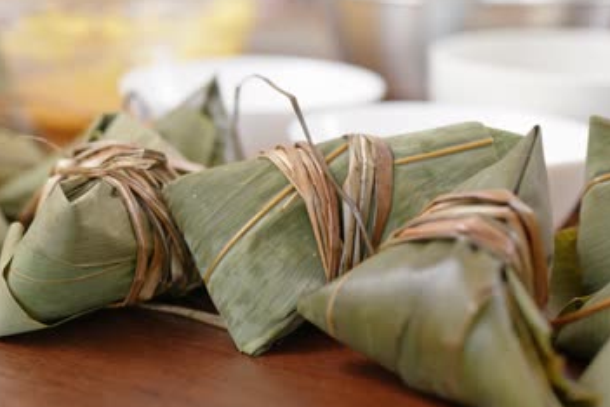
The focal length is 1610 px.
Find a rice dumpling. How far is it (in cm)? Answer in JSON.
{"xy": [310, 218], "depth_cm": 52.2}
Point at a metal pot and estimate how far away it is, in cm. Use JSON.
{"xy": [459, 4], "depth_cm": 87.5}
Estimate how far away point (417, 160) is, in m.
0.529
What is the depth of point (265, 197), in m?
0.530
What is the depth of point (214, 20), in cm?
93.2
